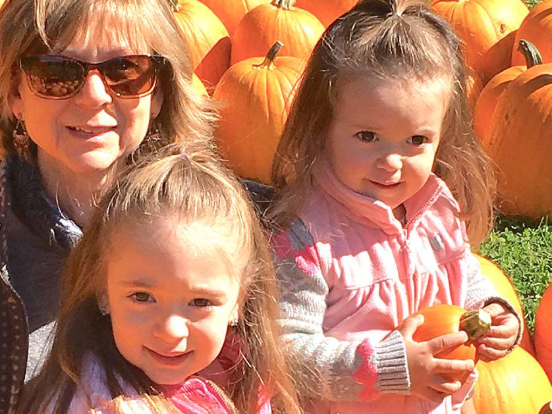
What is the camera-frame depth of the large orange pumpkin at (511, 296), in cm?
422.3
